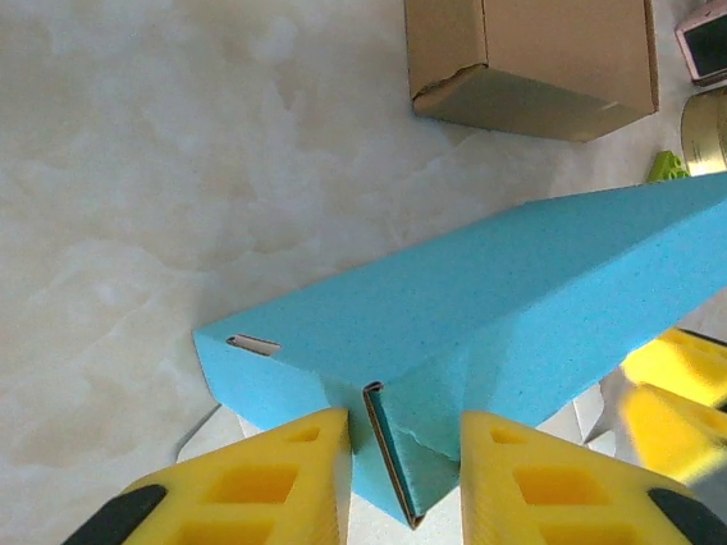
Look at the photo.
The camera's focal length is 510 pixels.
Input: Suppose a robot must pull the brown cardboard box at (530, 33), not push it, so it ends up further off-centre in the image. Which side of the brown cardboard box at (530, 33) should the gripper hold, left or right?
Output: Right
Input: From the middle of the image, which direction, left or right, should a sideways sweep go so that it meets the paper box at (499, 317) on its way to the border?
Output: Right
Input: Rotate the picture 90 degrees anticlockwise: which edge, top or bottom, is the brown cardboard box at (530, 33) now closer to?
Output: Top
